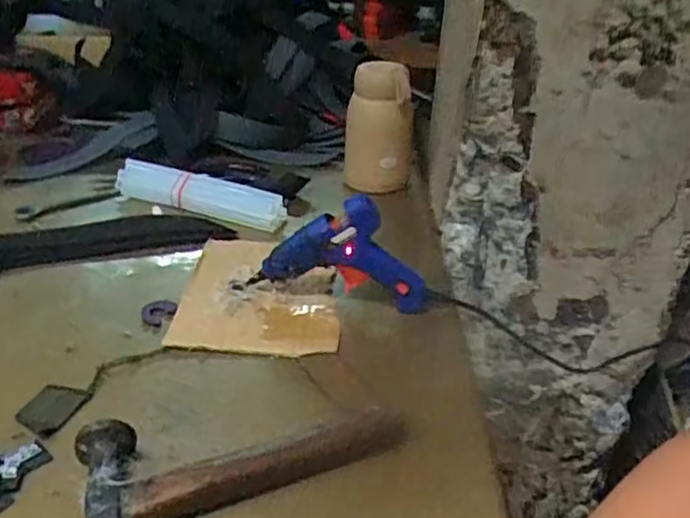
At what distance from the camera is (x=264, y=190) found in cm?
68.3

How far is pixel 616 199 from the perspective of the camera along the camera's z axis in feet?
1.859

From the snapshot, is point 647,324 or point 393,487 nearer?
point 393,487

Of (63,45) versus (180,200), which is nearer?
(180,200)

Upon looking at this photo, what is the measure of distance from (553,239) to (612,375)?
0.169 m

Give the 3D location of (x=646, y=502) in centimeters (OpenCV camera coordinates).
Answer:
(14.6, 11.8, 32.5)

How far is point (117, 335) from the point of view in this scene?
50.5 cm

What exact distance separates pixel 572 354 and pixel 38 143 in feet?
2.305

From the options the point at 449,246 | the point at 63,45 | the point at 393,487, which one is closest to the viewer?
the point at 393,487

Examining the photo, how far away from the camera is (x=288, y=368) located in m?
0.481

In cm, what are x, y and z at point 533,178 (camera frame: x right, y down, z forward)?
(15.8, -6.7, 56.1)

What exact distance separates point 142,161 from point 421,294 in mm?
356

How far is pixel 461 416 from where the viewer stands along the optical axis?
1.450ft

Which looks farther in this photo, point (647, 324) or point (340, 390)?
point (647, 324)

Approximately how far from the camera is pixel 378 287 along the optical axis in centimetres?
53.9

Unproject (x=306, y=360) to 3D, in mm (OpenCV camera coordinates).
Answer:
(-28, 74, 488)

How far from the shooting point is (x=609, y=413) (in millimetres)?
683

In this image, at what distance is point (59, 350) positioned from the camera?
0.483 meters

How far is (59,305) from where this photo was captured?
52.6 centimetres

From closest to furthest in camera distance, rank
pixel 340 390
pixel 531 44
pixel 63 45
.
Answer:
pixel 340 390, pixel 531 44, pixel 63 45

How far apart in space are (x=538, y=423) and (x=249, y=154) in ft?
1.500

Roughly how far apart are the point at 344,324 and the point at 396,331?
0.134 feet

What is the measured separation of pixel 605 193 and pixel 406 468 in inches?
12.04
